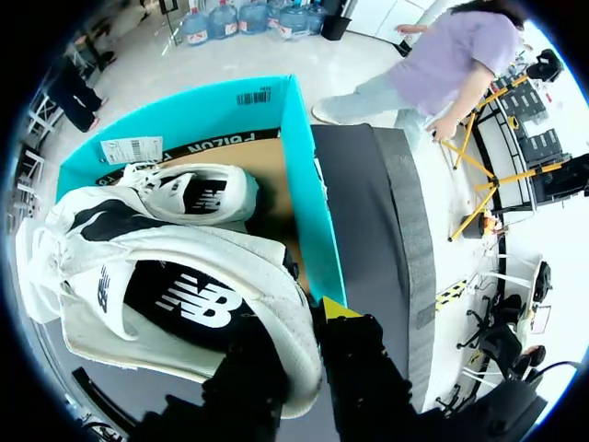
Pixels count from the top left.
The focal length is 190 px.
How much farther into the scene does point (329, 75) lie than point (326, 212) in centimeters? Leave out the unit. 105.6
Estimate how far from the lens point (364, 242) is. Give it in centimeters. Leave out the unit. 33.3
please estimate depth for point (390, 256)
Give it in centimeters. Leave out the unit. 34.2
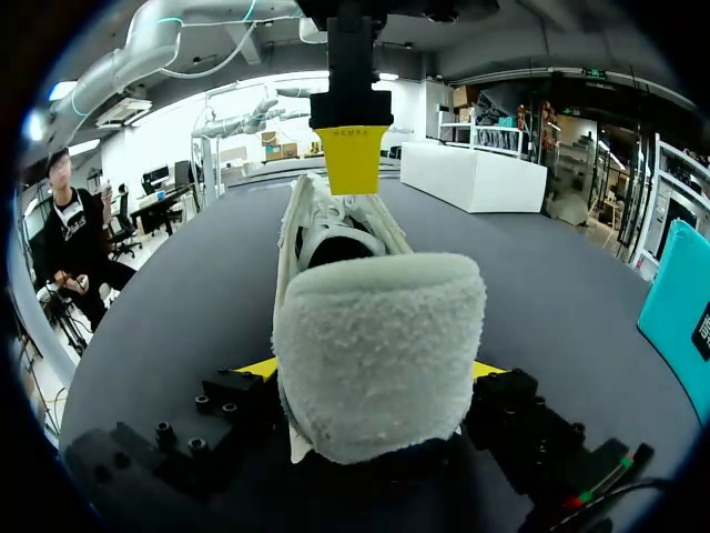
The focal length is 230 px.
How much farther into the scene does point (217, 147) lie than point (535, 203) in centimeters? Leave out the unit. 89.7
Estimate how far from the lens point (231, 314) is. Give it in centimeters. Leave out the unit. 19.2
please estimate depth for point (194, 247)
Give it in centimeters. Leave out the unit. 33.1
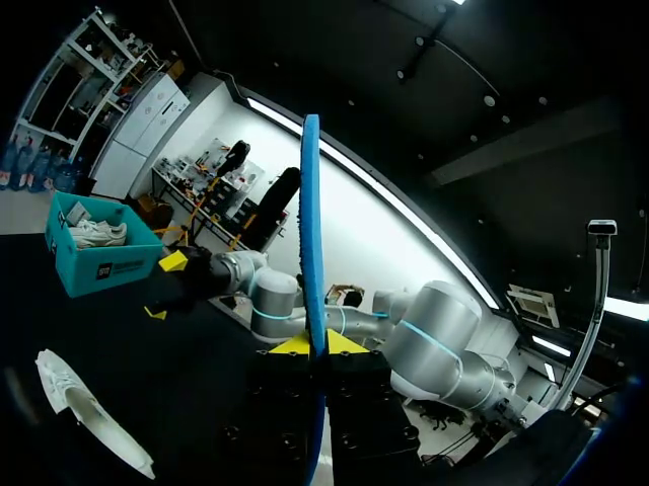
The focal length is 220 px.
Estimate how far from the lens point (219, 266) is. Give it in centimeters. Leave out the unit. 39.2
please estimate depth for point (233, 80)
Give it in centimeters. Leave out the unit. 247.3
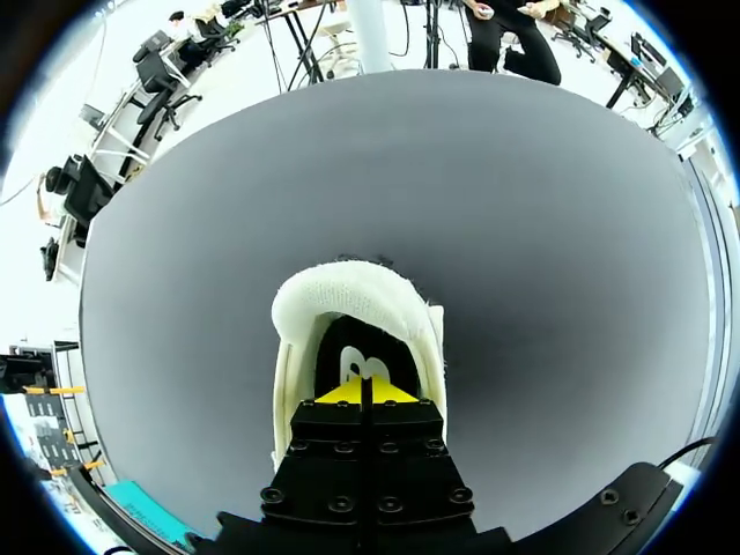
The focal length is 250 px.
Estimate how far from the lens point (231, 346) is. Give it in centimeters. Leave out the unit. 19.5
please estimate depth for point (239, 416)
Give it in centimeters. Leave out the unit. 18.3
